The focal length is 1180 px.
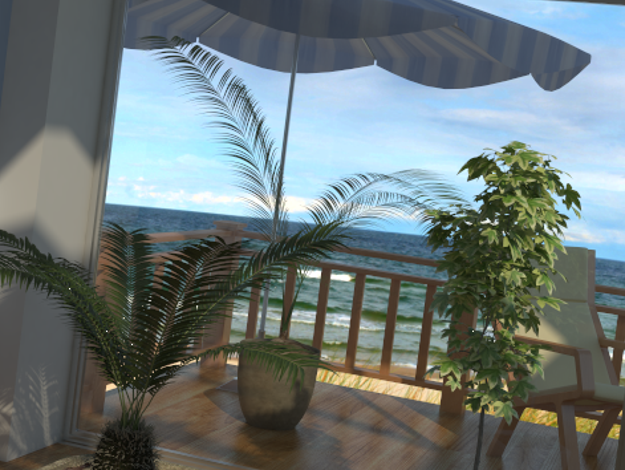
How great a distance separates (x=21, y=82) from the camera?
436cm

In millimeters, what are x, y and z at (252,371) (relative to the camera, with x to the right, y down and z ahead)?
(-231, 523, 4558)

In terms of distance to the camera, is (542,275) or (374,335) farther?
(374,335)

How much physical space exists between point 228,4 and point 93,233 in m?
1.07

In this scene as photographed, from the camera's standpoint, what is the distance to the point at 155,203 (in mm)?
4668

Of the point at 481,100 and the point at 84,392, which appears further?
the point at 84,392

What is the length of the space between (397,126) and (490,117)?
0.35 meters

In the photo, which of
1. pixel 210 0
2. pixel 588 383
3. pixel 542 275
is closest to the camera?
pixel 542 275

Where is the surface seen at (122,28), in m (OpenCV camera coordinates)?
(-0.76, -0.83, 4.68)

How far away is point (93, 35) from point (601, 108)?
6.41ft

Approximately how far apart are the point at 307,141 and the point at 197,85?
51cm

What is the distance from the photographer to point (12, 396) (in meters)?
4.41

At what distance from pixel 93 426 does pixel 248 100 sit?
1.47 meters

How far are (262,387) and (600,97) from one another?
1.66 metres

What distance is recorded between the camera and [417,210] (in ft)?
14.2

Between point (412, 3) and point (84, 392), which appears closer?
point (412, 3)

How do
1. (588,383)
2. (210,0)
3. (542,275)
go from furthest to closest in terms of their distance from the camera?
(210,0) > (588,383) > (542,275)

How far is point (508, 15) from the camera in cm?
420

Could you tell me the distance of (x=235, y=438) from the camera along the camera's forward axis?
459 cm

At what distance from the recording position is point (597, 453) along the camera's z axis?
4159mm

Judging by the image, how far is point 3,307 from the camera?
4416 mm

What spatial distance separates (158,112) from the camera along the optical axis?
465cm

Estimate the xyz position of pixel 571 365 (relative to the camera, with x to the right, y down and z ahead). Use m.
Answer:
(0.91, 0.46, 4.17)
